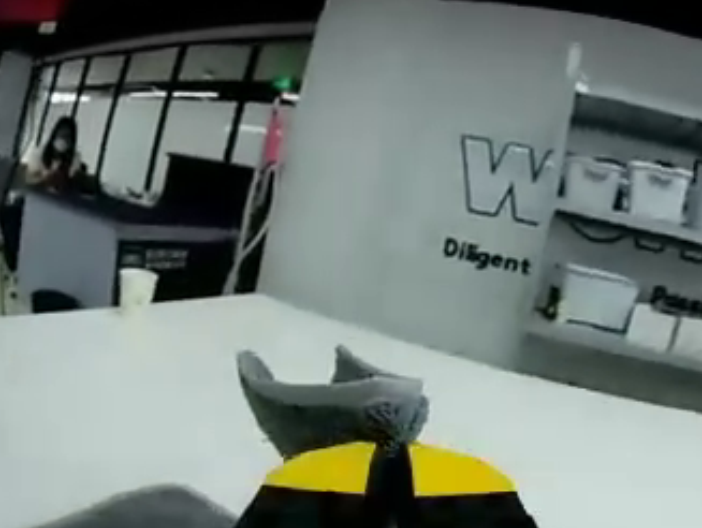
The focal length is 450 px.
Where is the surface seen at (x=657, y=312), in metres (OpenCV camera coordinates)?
(1.470, 0.257, 1.826)

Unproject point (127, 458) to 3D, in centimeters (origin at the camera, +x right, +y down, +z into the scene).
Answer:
(-22.3, 19.6, 38.5)

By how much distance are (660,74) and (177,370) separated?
2916mm

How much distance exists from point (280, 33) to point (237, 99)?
0.761 m

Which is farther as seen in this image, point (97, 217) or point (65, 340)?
point (97, 217)

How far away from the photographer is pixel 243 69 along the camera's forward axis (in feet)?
13.237

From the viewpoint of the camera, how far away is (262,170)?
2.833 m

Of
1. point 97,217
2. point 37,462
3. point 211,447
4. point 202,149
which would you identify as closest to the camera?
point 37,462

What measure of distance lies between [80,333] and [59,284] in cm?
207.3

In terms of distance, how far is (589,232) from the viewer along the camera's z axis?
7.775 ft

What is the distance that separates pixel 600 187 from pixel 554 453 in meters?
1.755

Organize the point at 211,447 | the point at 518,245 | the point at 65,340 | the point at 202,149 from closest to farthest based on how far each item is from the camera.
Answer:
the point at 211,447
the point at 65,340
the point at 518,245
the point at 202,149

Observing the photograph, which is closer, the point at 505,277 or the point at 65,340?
the point at 65,340

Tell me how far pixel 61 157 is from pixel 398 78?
7.886 feet

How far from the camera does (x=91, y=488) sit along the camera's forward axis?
1.053 ft

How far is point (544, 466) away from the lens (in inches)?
21.09

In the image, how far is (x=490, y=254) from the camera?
8.588 ft

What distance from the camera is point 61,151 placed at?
8.866 feet

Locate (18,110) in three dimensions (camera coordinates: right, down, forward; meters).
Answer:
(-5.462, -2.368, 5.619)

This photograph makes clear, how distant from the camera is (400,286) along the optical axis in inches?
110.75

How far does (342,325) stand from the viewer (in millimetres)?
1123

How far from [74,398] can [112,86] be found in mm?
5681

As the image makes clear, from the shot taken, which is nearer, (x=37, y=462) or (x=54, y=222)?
(x=37, y=462)
